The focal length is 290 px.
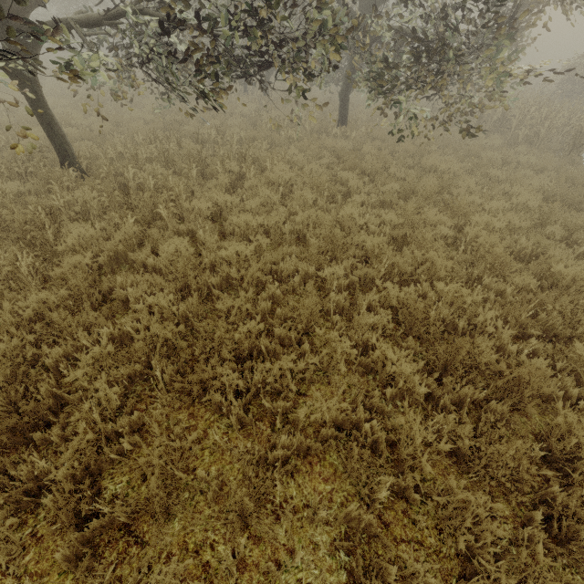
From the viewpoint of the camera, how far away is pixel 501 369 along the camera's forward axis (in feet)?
10.8

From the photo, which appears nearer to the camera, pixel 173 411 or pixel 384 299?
pixel 173 411

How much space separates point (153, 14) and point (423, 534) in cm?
903

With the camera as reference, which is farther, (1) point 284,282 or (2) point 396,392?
(1) point 284,282

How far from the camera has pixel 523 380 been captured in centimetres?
320

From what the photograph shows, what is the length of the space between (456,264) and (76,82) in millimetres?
5997

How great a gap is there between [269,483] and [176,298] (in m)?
2.70

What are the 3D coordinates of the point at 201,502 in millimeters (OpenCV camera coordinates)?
(-825, 1912, 2654)

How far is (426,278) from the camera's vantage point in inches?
199

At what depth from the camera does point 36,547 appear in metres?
2.37

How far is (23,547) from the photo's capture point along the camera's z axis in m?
2.36

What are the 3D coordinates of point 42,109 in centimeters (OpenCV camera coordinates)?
(-537, -394, 629)

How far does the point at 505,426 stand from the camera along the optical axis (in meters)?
3.30

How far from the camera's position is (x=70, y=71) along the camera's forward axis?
3.36 metres

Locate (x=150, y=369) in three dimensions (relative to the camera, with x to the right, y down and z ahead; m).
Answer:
(-1.78, 0.97, 3.66)

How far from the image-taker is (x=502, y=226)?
6035 millimetres

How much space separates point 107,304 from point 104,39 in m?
9.54

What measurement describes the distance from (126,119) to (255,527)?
1355 centimetres

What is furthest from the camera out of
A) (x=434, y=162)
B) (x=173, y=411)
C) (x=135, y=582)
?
(x=434, y=162)

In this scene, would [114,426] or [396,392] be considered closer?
[114,426]

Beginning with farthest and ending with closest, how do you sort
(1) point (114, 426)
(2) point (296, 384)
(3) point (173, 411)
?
(2) point (296, 384) > (3) point (173, 411) > (1) point (114, 426)

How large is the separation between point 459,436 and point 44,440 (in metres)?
4.22

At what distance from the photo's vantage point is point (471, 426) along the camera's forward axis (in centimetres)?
299
